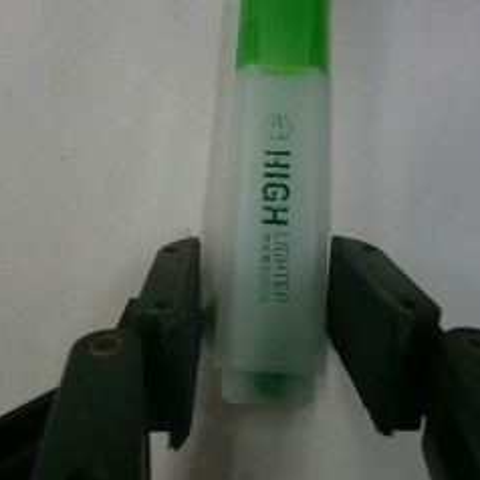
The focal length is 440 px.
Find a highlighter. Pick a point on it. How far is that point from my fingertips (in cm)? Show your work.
Where the fingertips would meet: pixel (267, 271), depth ~ 11.4 cm
Highlighter: pixel (273, 281), depth ~ 10.0 cm
Ahead = object depth - fingertip depth = 10.0 - 11.4 = -1.4 cm
Right of the fingertips ~ 0.0 cm
Down from the fingertips ~ 0.1 cm
Straight-line distance = sqrt(ahead**2 + right**2 + down**2) = sqrt((-1.4)**2 + 0.0**2 + 0.1**2) = 1.4 cm
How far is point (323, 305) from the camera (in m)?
0.09
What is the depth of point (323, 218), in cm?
10.9
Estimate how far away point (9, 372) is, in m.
0.11
